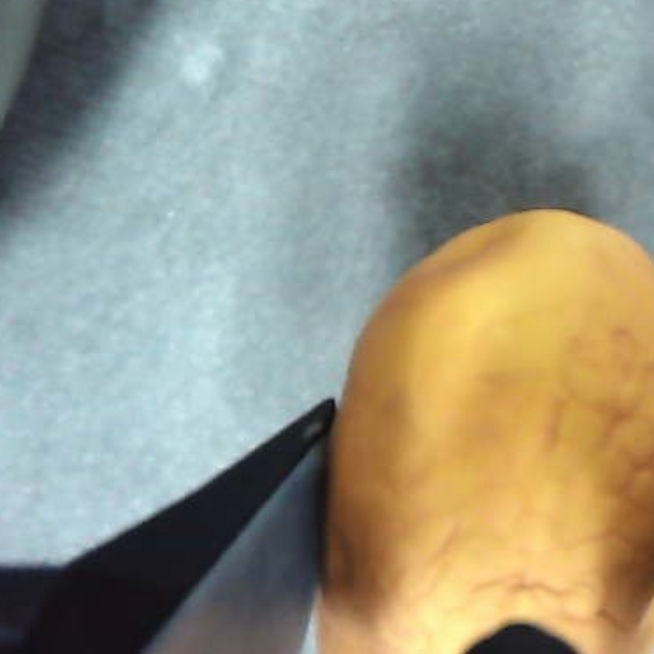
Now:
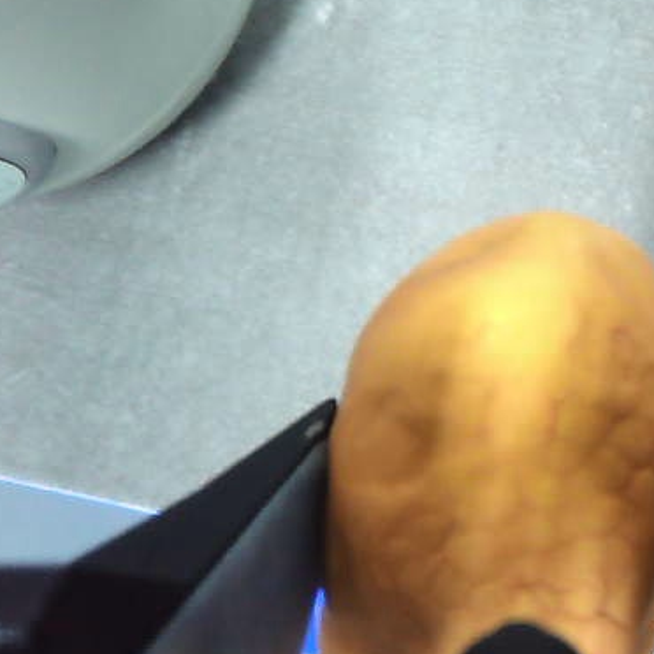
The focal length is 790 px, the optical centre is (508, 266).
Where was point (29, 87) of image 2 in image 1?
out of view
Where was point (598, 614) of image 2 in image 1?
moved
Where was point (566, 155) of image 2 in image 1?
out of view
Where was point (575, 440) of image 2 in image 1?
moved
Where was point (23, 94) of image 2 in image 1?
out of view
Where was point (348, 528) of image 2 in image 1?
on the gripper
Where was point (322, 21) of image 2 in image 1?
[199, 84]
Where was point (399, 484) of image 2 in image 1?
moved
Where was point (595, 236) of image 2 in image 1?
moved
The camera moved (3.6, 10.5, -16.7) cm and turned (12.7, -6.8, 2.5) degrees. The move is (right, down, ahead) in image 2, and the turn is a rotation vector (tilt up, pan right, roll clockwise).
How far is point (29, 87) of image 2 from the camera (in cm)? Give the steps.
Match in image 1: out of view, so can't triangulate
Depth by eye ≈ 24.6 cm
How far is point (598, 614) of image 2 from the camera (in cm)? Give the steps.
Match in image 1: it moved, so can't triangulate
Depth by eye ≈ 9.2 cm
